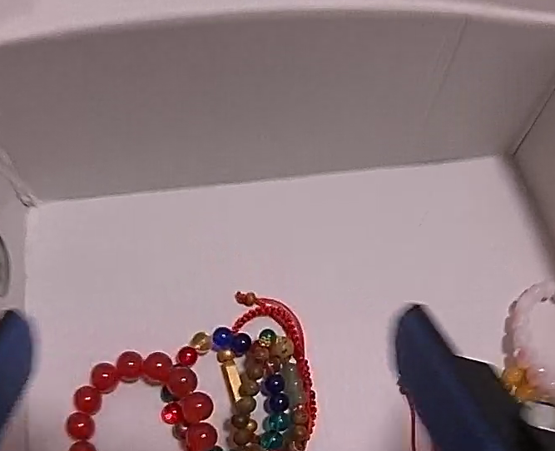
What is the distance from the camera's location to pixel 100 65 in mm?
200

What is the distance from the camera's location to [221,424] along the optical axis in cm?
22.4

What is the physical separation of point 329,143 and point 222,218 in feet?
0.239

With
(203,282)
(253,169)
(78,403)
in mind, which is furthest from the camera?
(253,169)

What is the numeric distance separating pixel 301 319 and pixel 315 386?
0.036 m

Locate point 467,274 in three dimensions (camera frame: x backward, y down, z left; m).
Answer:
(-0.286, 0.029, -0.112)

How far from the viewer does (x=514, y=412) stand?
0.079 m

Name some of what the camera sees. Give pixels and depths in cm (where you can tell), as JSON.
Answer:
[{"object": "red bead bracelet", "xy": [136, 428]}, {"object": "open white cardboard box", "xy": [240, 104], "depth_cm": 24.3}]

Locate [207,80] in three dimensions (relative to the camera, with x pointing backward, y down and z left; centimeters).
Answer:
(-22.4, -6.6, 3.1)

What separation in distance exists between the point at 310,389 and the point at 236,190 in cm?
12.0

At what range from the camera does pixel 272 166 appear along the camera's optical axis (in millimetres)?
290

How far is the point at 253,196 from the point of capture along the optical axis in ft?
0.967

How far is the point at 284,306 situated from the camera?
25.7 centimetres

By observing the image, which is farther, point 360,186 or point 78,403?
point 360,186

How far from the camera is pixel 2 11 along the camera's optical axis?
247 mm

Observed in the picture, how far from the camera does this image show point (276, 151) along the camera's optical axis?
0.281 meters

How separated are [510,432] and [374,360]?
0.596 ft

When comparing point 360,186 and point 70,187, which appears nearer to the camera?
point 70,187
